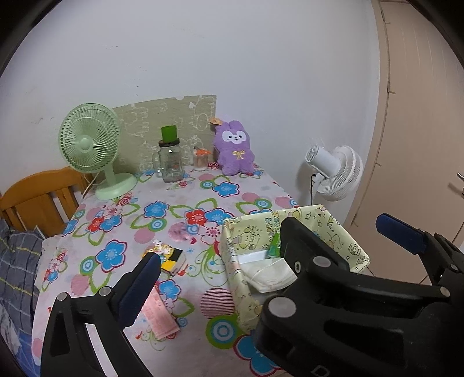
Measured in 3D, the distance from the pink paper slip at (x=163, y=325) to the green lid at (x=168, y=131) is 52 centimeters.
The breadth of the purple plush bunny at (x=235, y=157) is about 12 centimeters.
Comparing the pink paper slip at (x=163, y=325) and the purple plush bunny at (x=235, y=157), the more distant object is the purple plush bunny.
